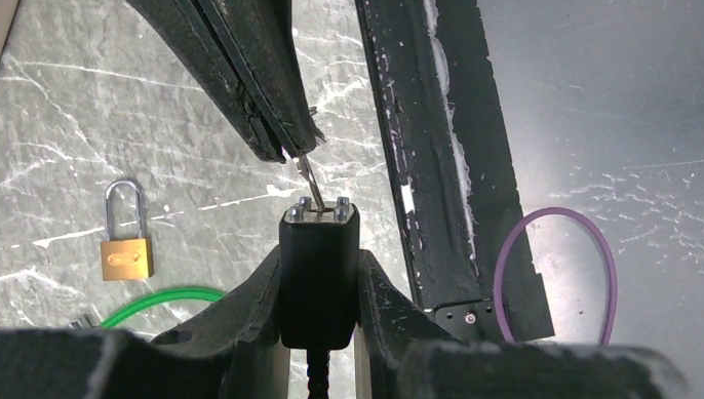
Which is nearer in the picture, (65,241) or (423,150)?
(423,150)

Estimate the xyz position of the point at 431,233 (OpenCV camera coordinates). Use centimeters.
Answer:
(8.4, 3.6, 47.0)

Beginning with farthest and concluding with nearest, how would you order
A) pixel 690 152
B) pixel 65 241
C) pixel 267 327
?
pixel 65 241, pixel 690 152, pixel 267 327

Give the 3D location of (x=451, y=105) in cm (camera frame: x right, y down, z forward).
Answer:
(10.4, -9.9, 46.6)

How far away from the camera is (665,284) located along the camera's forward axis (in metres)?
0.440

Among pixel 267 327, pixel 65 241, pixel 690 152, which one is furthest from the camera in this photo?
pixel 65 241

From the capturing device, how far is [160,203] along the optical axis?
50.5 centimetres

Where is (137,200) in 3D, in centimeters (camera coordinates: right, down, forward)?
(-24.8, 0.1, 50.6)

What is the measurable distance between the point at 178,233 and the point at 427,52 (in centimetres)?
34.1

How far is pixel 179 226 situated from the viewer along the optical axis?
502 millimetres

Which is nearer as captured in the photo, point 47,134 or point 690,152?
point 690,152

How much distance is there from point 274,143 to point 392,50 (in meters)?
0.411

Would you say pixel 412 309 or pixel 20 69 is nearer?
pixel 412 309

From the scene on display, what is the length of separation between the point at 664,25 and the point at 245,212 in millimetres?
476

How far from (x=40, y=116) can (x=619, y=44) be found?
0.653 m

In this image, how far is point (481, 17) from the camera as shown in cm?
46.6

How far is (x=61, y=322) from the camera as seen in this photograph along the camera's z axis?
517mm

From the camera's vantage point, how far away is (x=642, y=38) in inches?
17.67

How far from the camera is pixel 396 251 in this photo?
0.475 m

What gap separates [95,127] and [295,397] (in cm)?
38.8

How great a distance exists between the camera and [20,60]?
0.530m

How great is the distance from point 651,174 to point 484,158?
0.164 m

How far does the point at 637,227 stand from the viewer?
1.458 ft
